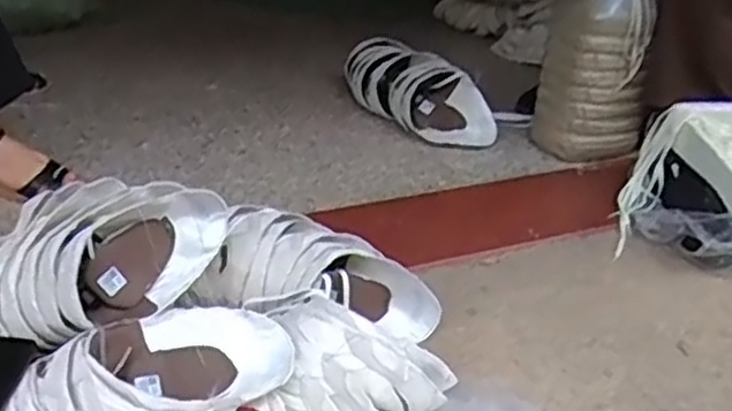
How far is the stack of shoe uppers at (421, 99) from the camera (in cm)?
169.4
